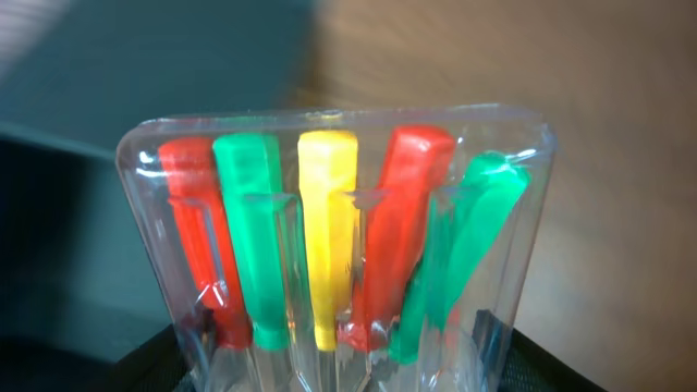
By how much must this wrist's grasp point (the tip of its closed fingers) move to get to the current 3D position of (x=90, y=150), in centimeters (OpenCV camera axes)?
(-15.6, -6.2, 12.1)

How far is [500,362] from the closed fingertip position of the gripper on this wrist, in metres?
0.039

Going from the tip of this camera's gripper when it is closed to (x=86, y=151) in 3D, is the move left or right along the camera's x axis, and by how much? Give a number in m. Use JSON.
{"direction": "left", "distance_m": 0.159}

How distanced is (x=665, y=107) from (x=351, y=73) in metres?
0.260

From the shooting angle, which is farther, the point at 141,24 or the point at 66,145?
the point at 141,24

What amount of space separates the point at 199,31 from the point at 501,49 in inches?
9.56

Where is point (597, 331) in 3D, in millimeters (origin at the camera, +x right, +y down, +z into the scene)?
(211, 115, 292)

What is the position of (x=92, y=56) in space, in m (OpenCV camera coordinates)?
(-0.181, -0.099, 0.250)

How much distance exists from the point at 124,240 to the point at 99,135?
11.3 centimetres

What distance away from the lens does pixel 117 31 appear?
26.3 centimetres

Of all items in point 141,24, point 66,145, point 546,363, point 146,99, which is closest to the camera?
point 546,363

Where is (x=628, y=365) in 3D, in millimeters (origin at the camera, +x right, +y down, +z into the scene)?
(237, 143, 292)

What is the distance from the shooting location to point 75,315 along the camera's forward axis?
0.988ft

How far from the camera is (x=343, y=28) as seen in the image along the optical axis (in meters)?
0.293

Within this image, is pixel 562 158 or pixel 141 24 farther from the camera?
pixel 562 158

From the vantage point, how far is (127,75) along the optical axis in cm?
24.6

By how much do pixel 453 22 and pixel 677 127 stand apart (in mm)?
204

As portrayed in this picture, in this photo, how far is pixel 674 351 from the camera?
11.46 inches

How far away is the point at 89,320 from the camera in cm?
30.1

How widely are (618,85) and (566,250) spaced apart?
143 mm

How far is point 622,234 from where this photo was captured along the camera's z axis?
0.291m

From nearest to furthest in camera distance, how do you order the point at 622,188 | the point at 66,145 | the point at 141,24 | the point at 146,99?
the point at 66,145 < the point at 146,99 < the point at 141,24 < the point at 622,188

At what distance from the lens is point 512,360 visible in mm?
70

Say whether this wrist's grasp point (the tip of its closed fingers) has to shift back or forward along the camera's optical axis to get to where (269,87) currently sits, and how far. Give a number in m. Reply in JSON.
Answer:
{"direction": "forward", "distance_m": 0.159}

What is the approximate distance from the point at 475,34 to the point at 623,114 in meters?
0.139

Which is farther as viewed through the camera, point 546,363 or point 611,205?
point 611,205

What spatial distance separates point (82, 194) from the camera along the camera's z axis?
11.73 inches
